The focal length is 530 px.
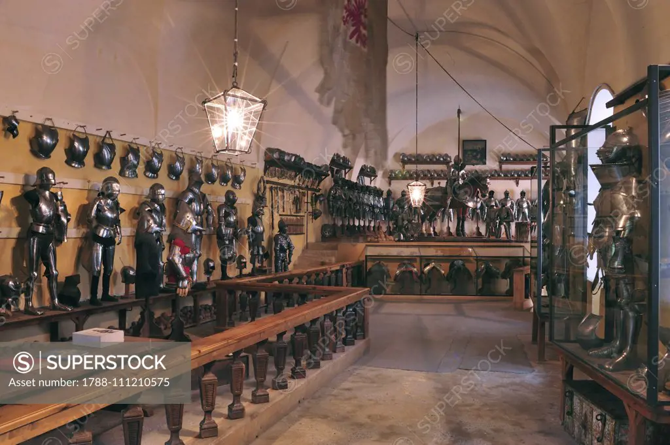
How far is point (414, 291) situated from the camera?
1027 centimetres

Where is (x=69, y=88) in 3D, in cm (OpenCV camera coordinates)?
(-275, -139, 552)

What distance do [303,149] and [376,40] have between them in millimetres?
4440

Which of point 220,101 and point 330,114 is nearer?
point 220,101

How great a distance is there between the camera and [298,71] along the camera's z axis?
8711 mm

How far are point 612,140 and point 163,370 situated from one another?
2.95m

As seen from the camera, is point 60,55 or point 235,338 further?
point 60,55

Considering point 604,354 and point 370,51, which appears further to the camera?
point 370,51

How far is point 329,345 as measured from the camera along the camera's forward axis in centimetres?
484

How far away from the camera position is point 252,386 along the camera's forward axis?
12.9 feet

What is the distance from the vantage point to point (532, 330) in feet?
21.1

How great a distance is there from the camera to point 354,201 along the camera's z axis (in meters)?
13.3

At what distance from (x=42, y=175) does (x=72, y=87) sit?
120 cm

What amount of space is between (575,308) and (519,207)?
11.7 m

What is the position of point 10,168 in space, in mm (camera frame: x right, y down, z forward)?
(-2978, -492, 4887)

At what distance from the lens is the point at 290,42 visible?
26.3ft

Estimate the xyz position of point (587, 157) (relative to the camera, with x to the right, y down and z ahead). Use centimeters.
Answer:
(181, -47, 383)

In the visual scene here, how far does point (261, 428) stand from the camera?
336 centimetres

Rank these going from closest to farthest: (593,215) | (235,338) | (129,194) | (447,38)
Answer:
(235,338) < (593,215) < (129,194) < (447,38)

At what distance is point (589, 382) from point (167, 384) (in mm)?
2680

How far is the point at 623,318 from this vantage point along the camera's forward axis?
310cm

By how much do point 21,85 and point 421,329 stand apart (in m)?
5.29

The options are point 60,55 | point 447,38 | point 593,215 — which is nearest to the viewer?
point 593,215
